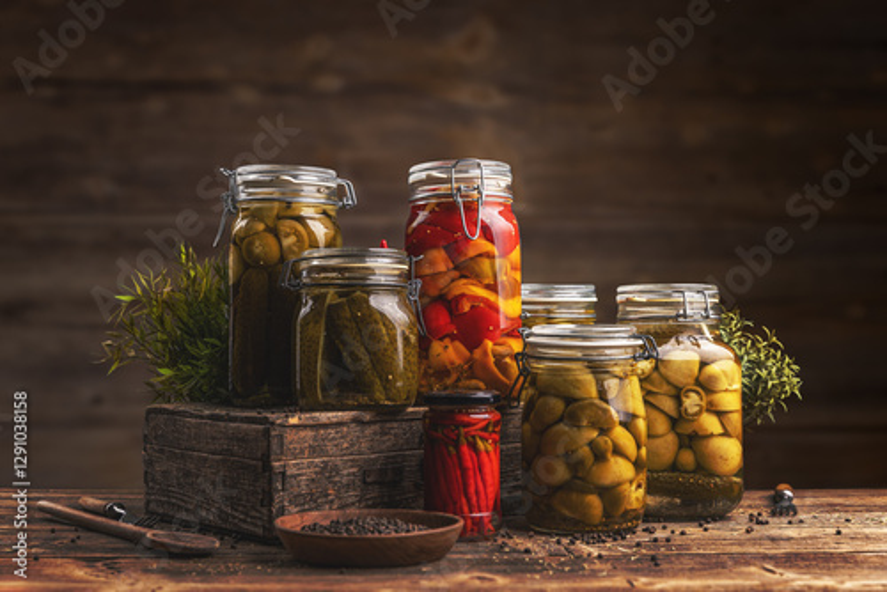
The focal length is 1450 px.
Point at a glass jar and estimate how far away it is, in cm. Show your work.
Position in the image: (465, 273)
Endpoints: (458, 160), (472, 389)
Size in pixels = sqrt((472 - 458)^2 + (389 - 160)^2) = 229 px
Actual size ≈ 20.6 cm
Depth = focal length * actual size / size in pixels = 1450 * 20.6 / 229 = 130.4 cm
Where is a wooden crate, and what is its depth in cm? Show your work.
Position in the image: (290, 465)
Endpoints: (144, 465), (517, 458)
Size in pixels = sqrt((517 - 144)^2 + (465 - 458)^2) = 373 px
Actual size ≈ 32.2 cm
Depth = focal length * actual size / size in pixels = 1450 * 32.2 / 373 = 125.2 cm
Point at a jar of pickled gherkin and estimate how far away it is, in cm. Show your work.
Position in the image: (261, 259)
Endpoints: (247, 405), (290, 165)
Size in pixels = sqrt((290 - 247)^2 + (405 - 165)^2) = 244 px
Actual size ≈ 21.7 cm
Depth = focal length * actual size / size in pixels = 1450 * 21.7 / 244 = 129.0 cm
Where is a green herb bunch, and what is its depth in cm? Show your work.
Position in the image: (176, 328)
Endpoints: (178, 401), (180, 247)
Size in pixels = sqrt((180 - 178)^2 + (401 - 247)^2) = 154 px
Actual size ≈ 15.0 cm
Depth = focal length * actual size / size in pixels = 1450 * 15.0 / 154 = 141.2 cm
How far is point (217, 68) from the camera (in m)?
1.79
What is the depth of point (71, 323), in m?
1.79
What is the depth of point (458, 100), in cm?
180.7
